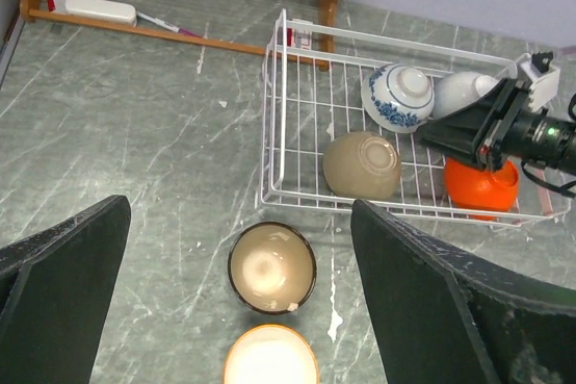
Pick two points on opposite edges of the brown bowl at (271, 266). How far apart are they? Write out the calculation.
Physical size ≈ 11.0 cm
Edges: (272, 223), (272, 313)
Size in the image = 313 − 223 = 90 px
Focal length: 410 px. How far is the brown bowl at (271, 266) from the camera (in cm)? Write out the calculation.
Distance from the camera = focal length × physical size ÷ size in the image = 410 × 11.0 ÷ 90 = 50.1 cm
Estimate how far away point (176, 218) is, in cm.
56.0
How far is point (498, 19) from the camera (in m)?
0.793
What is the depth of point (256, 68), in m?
0.679
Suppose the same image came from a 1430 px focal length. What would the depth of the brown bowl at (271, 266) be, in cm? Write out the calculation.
Distance from the camera = focal length × physical size ÷ size in the image = 1430 × 11.0 ÷ 90 = 174.8 cm
